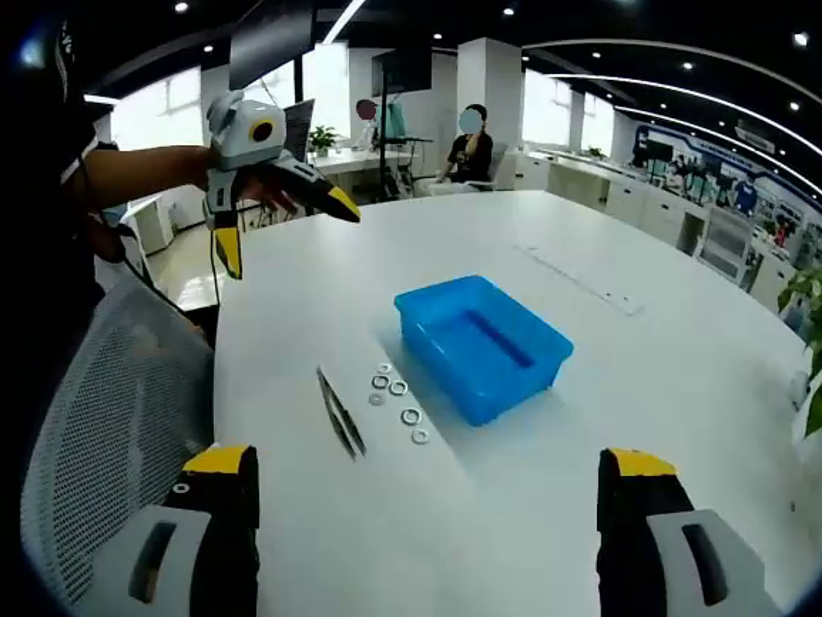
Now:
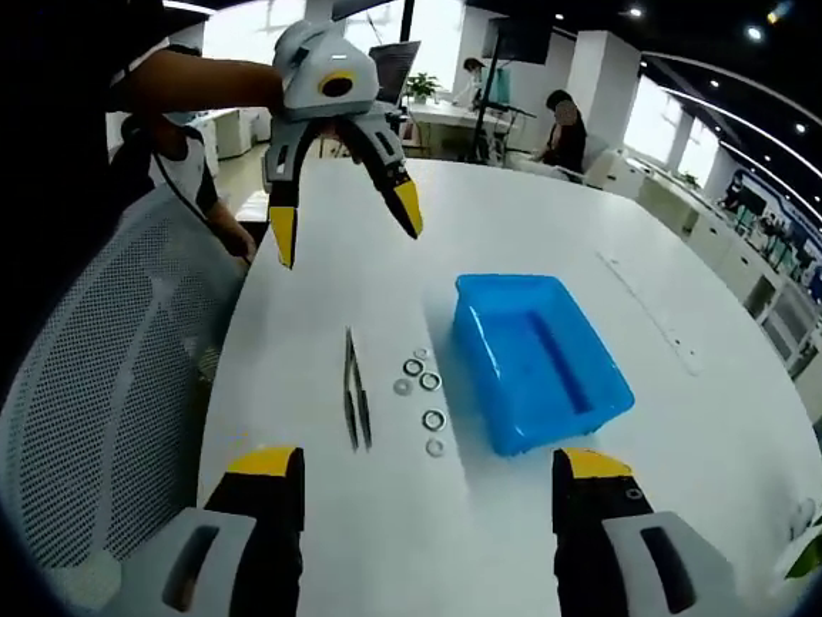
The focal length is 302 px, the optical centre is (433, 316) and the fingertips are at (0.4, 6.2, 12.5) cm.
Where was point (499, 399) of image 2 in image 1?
[458, 382]
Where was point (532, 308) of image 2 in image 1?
[467, 307]
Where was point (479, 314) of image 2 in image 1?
[422, 324]
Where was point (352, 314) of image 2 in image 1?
[314, 354]
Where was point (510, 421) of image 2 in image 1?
[473, 395]
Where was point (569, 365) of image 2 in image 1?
[511, 342]
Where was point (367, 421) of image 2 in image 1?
[356, 432]
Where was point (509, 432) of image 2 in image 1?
[475, 404]
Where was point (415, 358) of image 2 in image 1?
[379, 374]
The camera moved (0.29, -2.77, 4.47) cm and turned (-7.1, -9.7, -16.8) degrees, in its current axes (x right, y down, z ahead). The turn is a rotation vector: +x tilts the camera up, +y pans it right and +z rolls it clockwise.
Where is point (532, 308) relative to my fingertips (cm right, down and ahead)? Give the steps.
Same point in image 1: (467, 307)
Lens distortion: small
Without the rotation = (467, 307) rotated by (7.1, 9.7, 16.8) degrees = (527, 287)
Disparity in y = 287 - 308 = -21 px
Pixels from centre = 287 - 316 = -29 px
Depth = (focal length × move down - pixels from centre × move ahead) / disparity = (302 × (-2.77) - (-29) × 4.47) / (-21) = (-836.54 - (-129.63)) / (-21) = -706.91 / (-21) = 33.7 cm
Right of the camera ≈ 11.5 cm
Down from the camera ≈ -0.9 cm
Offset = (right, down, depth) - fingertips = (11.5, -0.9, 33.7) - (0.4, 6.2, 12.5) = (11.1, -7.1, 21.2) cm
Between the fingers? no
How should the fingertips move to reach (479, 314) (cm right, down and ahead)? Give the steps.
Same point in image 1: (422, 324)
Lens distortion: small
Without the rotation = (422, 324) rotated by (7.1, 9.7, 16.8) degrees = (476, 291)
Disparity in y = 291 - 314 = -23 px
Pixels from centre = 291 - 316 = -25 px
Depth = (focal length × move down - pixels from centre × move ahead) / disparity = (302 × (-2.77) - (-25) × 4.47) / (-23) = (-836.54 - (-111.75)) / (-23) = -724.79 / (-23) = 31.5 cm
Right of the camera = (x - centre x) × depth / focal length = (479 - 433) × 31.5 / 302 = 4.8 cm
Down from the camera = (y - centre y) × depth / focal length = (314 - 316) × 31.5 / 302 = -0.2 cm
Offset = (right, down, depth) - fingertips = (4.8, -0.2, 31.5) - (0.4, 6.2, 12.5) = (4.4, -6.4, 19.0) cm
Between the fingers? no
